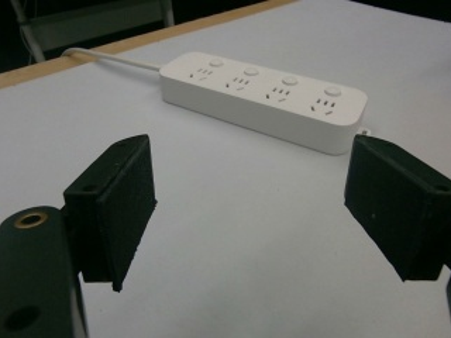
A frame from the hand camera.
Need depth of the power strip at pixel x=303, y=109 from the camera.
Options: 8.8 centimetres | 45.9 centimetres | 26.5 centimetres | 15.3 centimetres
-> 26.5 centimetres
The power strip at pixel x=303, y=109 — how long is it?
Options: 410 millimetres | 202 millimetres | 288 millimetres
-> 202 millimetres
